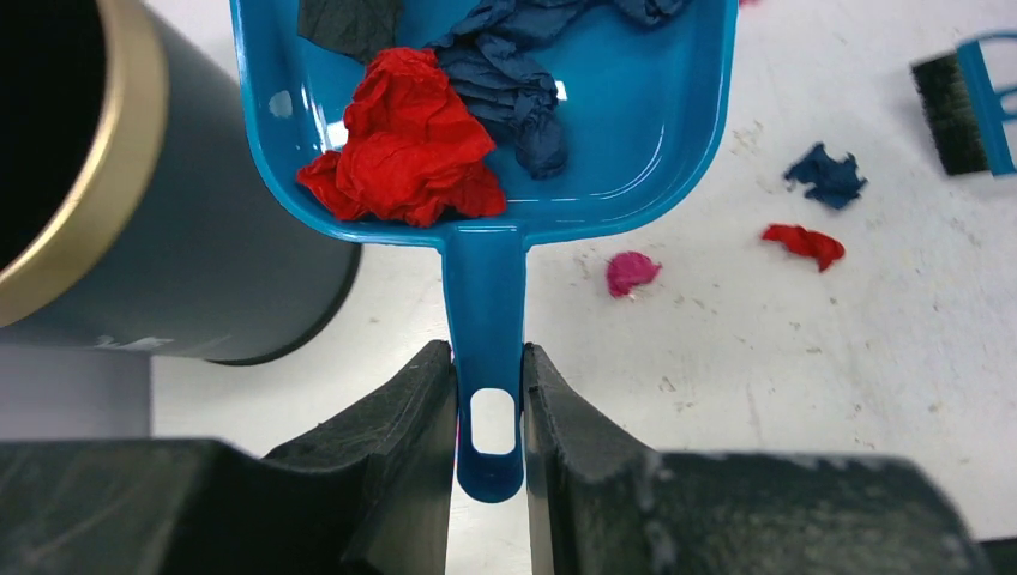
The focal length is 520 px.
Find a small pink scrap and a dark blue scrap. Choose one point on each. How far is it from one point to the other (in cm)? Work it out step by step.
Small pink scrap: at (633, 270), depth ≈ 43.2 cm
Dark blue scrap: at (831, 174), depth ≈ 42.7 cm
Offset in the image plane ≈ 18.2 cm
Depth offset = 43.2 − 42.7 = 0.5 cm
Distance = √(offset in the image plane² + depth offset²) = √(18.2² + 0.5²) = 18.2 cm
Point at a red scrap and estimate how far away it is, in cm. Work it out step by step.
Pixel: (408, 170)
Edge pixels: (378, 54), (406, 222)
Size in the image = √((406 − 378)² + (222 − 54)²) = 170 px
Real size ≈ 4.1 cm
Distance = focal length × real size / size in the image = 520 × 4.1 / 170 = 12.5 cm
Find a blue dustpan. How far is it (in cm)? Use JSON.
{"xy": [641, 78], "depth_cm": 13.6}
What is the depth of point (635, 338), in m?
0.445
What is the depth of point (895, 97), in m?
0.451
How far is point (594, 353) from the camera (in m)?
0.447
